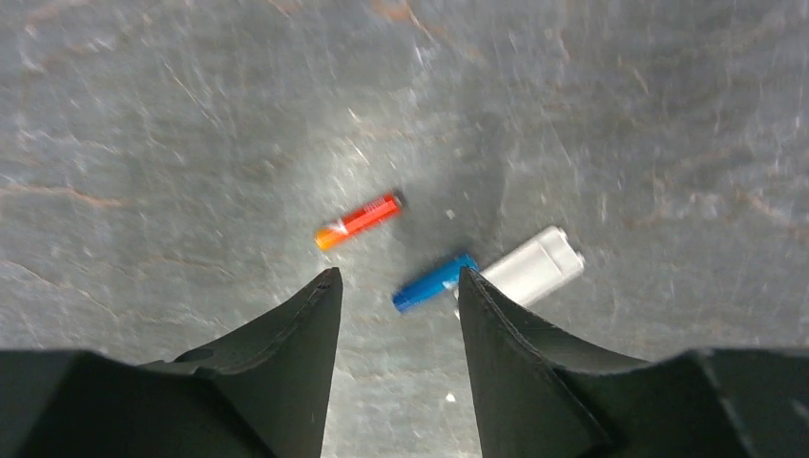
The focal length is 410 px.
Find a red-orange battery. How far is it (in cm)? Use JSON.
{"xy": [383, 207], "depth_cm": 18.2}
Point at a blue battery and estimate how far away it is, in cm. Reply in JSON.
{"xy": [439, 281], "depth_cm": 18.6}
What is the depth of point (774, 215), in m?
0.166
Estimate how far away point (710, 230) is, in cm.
17.1
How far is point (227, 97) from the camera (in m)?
0.190
